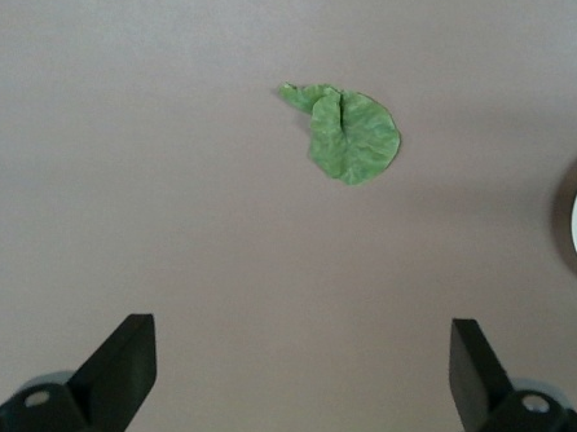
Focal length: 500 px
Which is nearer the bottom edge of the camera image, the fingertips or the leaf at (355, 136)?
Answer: the fingertips
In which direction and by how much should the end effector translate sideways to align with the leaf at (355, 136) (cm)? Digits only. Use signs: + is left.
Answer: -3.2
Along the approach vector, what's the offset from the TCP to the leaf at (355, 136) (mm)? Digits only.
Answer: 411
